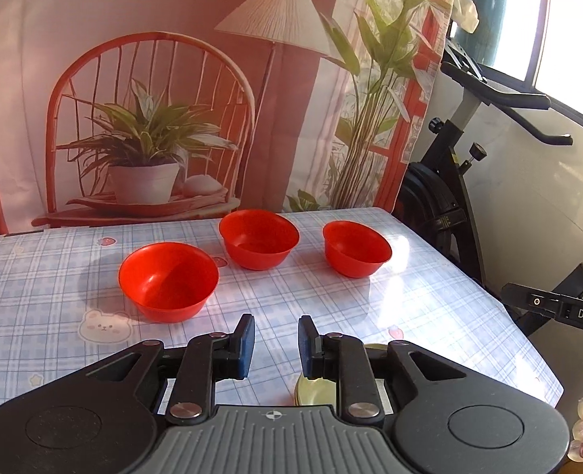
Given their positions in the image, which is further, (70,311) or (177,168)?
(177,168)

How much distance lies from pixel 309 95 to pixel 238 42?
204 millimetres

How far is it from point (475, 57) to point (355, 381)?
163.6 centimetres

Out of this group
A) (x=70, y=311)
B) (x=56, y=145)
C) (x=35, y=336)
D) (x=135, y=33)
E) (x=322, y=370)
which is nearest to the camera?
(x=322, y=370)

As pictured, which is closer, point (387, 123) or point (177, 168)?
point (177, 168)

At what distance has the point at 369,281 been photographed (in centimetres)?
49.3

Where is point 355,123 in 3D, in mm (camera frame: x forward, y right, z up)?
(717, 165, 288)

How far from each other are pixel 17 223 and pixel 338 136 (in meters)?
0.782

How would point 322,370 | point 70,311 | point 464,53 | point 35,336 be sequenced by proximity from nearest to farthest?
point 322,370
point 35,336
point 70,311
point 464,53

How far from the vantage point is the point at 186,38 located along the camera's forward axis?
429mm

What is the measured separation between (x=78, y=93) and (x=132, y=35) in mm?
139

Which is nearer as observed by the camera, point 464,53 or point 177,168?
point 177,168

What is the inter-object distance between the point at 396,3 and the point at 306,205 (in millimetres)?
606

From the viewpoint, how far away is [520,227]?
0.902 m

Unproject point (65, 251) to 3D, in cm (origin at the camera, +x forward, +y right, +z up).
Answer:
(38.1, -35.9, -2.0)

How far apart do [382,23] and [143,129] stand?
59.2 cm

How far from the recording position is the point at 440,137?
34.51 inches

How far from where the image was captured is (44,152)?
1.347 ft

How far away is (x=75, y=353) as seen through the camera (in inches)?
10.10

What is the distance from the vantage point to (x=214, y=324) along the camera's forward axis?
354 mm

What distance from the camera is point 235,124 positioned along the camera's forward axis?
1.923 ft

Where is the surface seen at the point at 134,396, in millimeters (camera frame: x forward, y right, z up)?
(58, -37, -38)

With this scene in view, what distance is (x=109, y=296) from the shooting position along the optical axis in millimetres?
339
